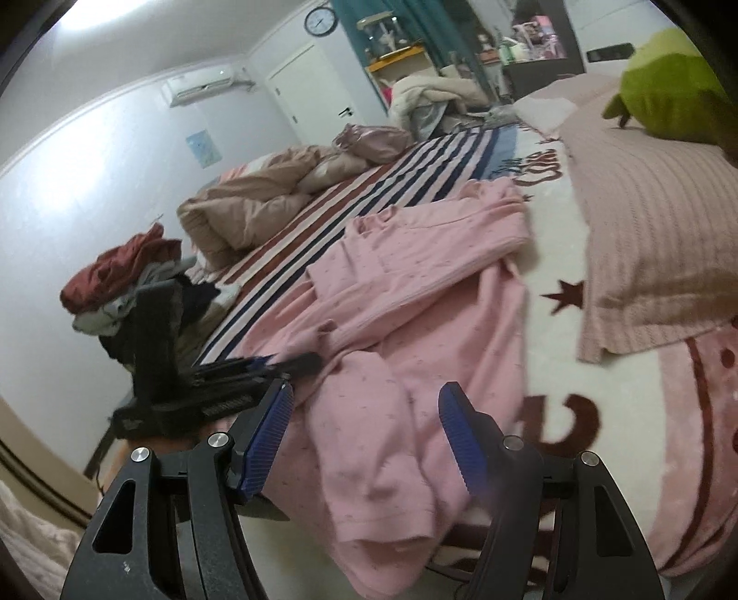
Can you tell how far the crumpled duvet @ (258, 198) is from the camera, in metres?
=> 0.907
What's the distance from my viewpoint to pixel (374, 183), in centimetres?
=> 87.8
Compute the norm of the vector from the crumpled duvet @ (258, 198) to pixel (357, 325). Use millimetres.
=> 861
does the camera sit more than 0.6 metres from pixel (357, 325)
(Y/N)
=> N.
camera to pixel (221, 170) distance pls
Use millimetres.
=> 2451
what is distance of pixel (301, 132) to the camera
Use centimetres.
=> 318.7
